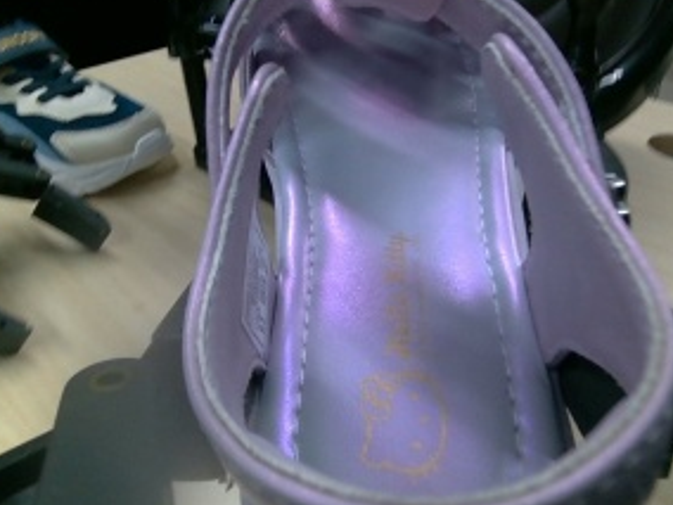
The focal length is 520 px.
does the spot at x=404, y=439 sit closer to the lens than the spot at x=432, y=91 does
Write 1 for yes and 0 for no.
1
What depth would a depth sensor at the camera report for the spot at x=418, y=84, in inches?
5.2
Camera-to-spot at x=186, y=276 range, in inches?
11.1
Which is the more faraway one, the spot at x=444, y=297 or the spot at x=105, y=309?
spot at x=105, y=309
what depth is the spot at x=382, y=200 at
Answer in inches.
4.5
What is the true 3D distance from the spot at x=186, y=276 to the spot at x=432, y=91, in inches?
7.5
